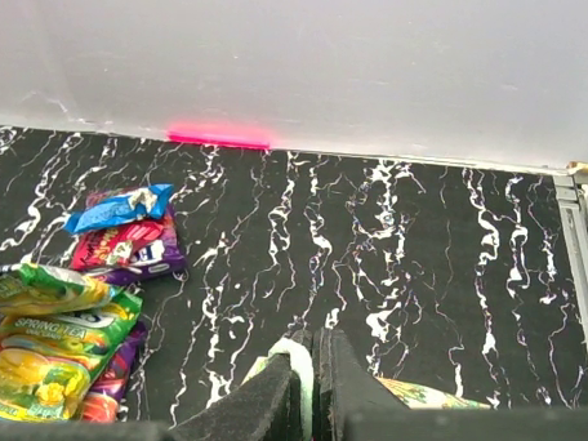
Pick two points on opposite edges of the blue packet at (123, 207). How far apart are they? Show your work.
Actual size ≈ 11.4 cm
Edges: (68, 218), (168, 199)
Size in the image = sqrt((168 - 68)^2 + (218 - 199)^2) = 102 px
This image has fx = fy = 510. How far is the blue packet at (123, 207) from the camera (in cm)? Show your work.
Depth = focal length * actual size / size in the image = 510 * 11.4 / 102 = 57.0 cm
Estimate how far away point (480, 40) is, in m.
0.630
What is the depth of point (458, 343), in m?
0.561
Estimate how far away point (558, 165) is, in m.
0.752
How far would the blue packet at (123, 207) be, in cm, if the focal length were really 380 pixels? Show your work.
Depth = focal length * actual size / size in the image = 380 * 11.4 / 102 = 42.5 cm
